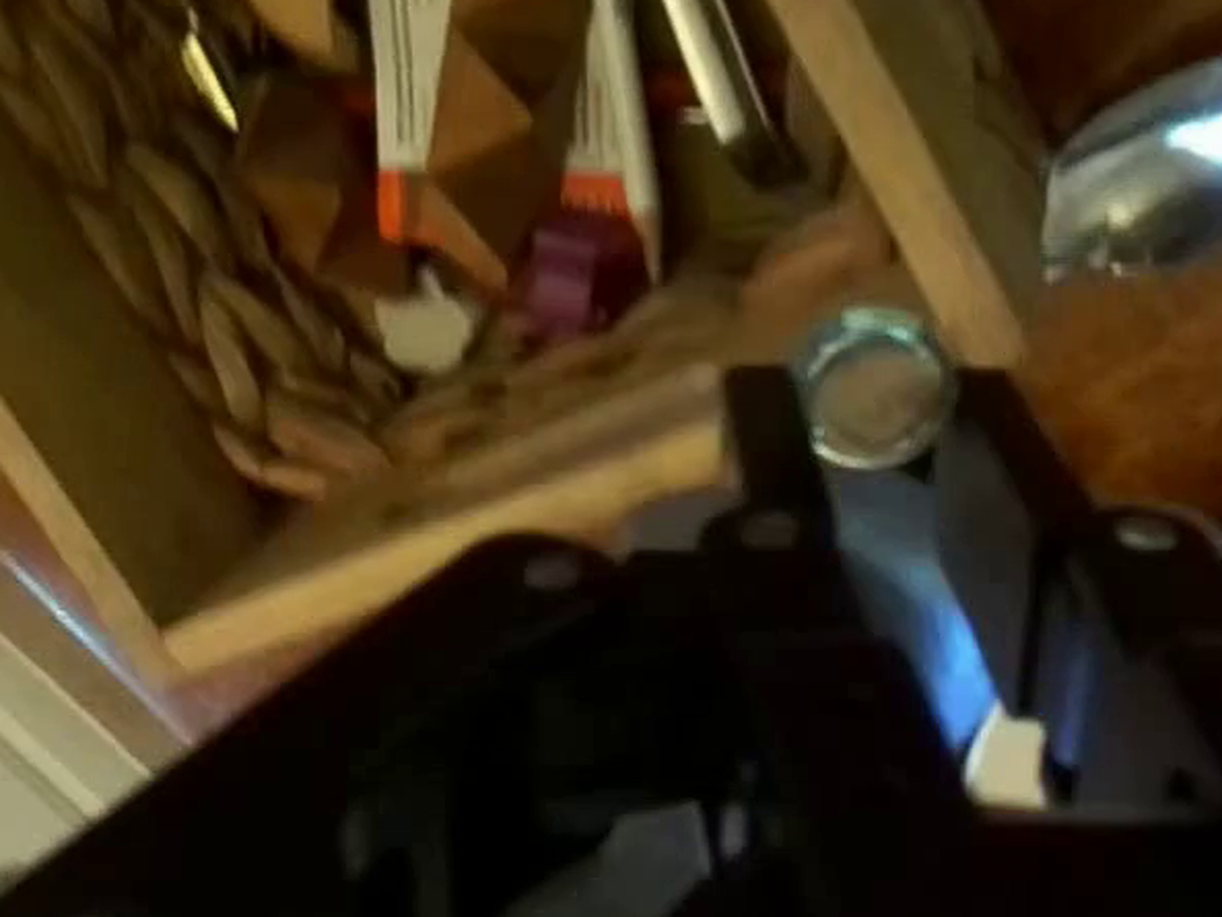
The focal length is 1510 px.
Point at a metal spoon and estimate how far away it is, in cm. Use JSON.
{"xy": [1196, 155], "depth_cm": 28.5}
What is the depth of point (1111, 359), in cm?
34.1
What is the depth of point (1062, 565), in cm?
12.9
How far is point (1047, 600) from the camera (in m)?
0.134
